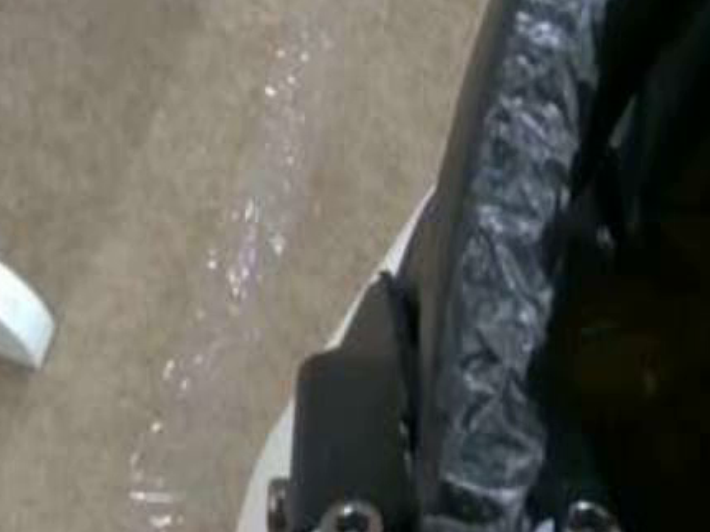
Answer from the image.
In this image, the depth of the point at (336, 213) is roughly 583 millimetres.
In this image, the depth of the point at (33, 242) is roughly 522 millimetres.
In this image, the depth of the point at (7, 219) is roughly 525 millimetres.
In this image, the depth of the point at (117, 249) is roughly 532 millimetres.
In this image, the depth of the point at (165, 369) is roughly 505 millimetres.
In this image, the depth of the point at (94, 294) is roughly 516 millimetres.
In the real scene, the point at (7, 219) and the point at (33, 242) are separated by 22 millimetres, point to point.
